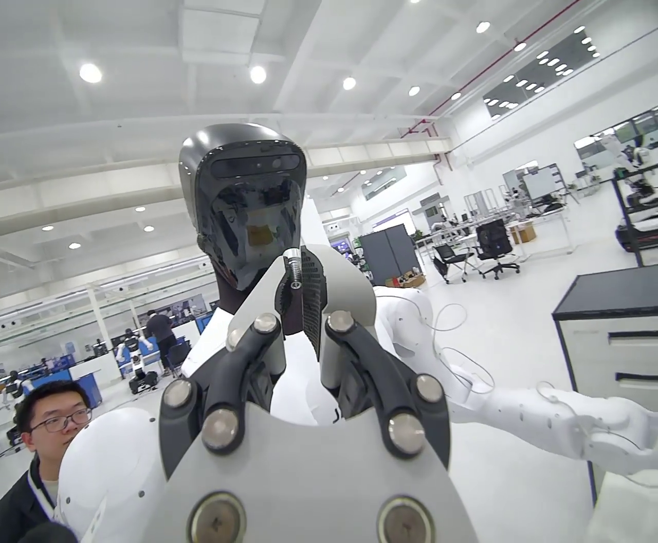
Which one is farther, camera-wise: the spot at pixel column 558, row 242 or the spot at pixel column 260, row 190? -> spot at pixel column 558, row 242
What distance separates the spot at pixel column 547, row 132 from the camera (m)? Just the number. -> 5.2
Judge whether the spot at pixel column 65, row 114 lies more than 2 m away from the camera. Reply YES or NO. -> YES.
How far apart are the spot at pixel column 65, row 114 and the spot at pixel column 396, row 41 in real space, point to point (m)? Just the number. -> 5.3
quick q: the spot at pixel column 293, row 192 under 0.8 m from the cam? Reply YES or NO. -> YES.
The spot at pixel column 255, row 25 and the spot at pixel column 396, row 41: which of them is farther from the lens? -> spot at pixel column 396, row 41
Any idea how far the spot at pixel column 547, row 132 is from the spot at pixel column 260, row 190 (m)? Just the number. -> 8.0
